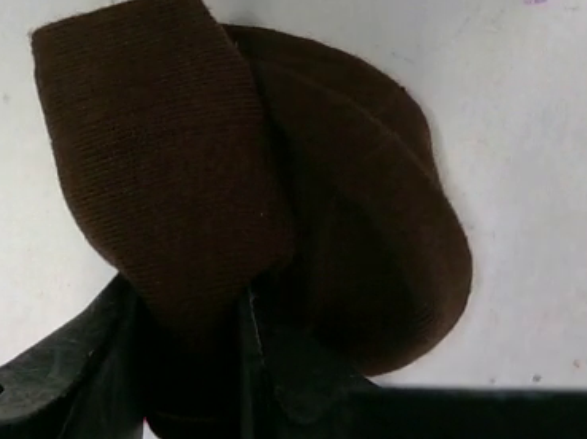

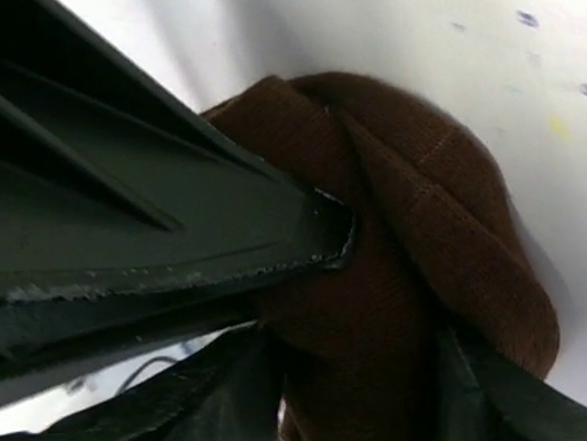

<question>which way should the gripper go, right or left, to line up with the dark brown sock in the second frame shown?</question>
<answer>right</answer>
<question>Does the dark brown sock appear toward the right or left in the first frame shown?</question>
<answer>left</answer>
